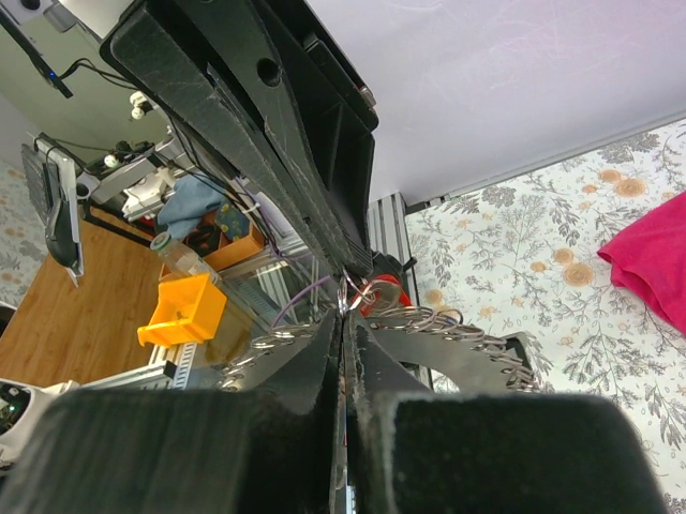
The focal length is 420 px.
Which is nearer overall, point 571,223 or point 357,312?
point 357,312

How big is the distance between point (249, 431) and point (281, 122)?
0.445 feet

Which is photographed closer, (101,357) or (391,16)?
(391,16)

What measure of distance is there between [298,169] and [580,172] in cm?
70.2

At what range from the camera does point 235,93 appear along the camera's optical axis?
0.15 meters

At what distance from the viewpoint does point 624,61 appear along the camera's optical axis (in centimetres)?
68.4

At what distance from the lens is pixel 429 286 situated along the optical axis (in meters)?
0.70

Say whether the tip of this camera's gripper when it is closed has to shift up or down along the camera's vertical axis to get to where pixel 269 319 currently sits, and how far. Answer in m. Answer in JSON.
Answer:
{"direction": "down", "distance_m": 0.094}

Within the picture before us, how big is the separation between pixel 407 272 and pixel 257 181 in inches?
23.26

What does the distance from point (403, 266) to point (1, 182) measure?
2236 millimetres

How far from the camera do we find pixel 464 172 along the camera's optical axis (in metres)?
0.84

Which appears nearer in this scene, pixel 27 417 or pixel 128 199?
pixel 27 417

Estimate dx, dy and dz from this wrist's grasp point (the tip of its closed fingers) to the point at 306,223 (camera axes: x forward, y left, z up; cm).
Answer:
(0.7, 1.4, 3.3)

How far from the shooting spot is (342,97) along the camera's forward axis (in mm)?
185

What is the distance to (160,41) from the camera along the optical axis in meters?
0.14

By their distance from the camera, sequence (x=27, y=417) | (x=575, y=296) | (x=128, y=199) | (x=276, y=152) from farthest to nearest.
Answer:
(x=128, y=199) > (x=27, y=417) > (x=575, y=296) > (x=276, y=152)

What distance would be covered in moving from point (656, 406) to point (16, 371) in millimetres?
1968

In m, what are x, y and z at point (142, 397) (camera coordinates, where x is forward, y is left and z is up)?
(0.034, 0.017, -0.011)

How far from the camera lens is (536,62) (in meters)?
0.69

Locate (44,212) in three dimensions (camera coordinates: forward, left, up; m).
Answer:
(0.727, 0.530, 0.086)

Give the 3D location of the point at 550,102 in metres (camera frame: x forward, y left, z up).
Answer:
(0.735, -0.360, 0.283)

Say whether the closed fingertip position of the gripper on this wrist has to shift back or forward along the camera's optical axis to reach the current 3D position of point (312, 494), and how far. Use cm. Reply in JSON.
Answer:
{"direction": "back", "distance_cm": 9.1}

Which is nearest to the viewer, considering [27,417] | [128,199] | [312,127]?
[312,127]

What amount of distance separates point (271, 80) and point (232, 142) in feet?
0.09

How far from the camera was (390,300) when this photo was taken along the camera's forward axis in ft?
0.55

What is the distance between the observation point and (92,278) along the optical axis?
2039 mm

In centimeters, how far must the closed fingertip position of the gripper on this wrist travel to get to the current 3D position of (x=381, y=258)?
43.8
